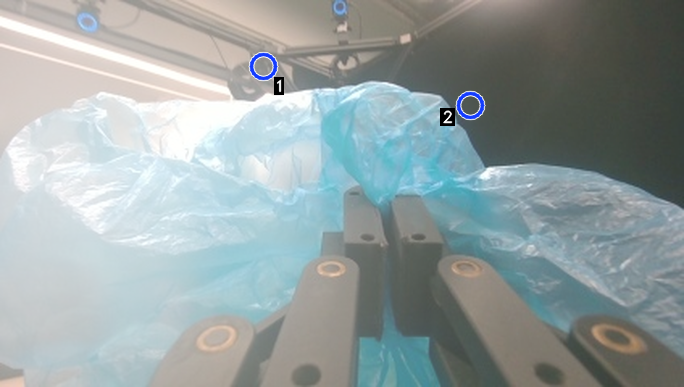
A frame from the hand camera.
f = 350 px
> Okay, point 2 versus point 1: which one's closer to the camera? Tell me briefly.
Weighing point 2 against point 1 for camera distance, the nearer is point 2.
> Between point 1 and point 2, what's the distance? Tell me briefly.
distance from point 1 to point 2 is roughly 94 centimeters
